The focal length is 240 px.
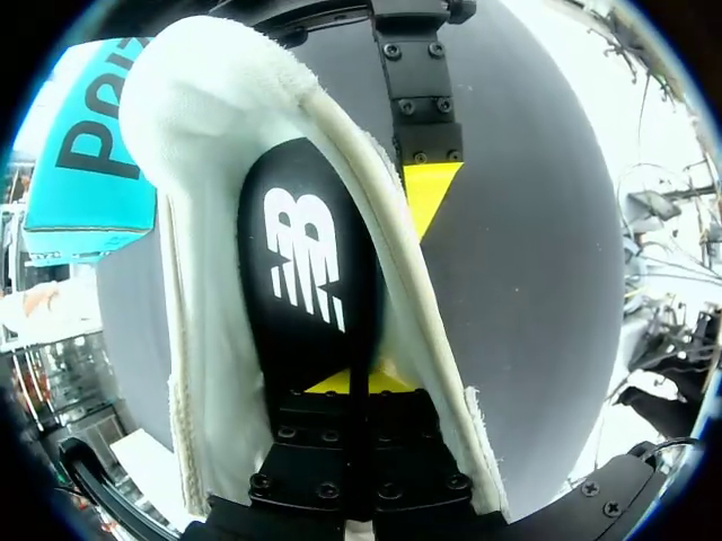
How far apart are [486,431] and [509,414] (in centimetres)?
1.9

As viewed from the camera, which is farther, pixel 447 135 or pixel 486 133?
pixel 486 133

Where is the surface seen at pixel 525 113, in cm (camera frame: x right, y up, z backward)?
(10.5, 10.7, -9.9)

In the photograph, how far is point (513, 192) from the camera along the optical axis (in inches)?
4.24

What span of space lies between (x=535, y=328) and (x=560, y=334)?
22 mm

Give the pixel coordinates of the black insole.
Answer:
[304, 258]

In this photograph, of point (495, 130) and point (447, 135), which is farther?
point (495, 130)

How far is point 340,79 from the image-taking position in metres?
0.120

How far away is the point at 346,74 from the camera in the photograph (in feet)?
0.390

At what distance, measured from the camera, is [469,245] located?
115mm

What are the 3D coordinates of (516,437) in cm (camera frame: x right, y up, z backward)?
(11.1, -11.6, -11.5)

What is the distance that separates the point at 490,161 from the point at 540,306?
88 mm

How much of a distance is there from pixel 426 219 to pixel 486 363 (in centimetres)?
9.2

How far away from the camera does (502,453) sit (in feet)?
0.385

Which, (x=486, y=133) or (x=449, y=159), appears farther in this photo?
(x=486, y=133)

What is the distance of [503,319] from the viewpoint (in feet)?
0.375

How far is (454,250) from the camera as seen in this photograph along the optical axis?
11.7 cm

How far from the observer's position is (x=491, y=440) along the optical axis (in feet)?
0.390
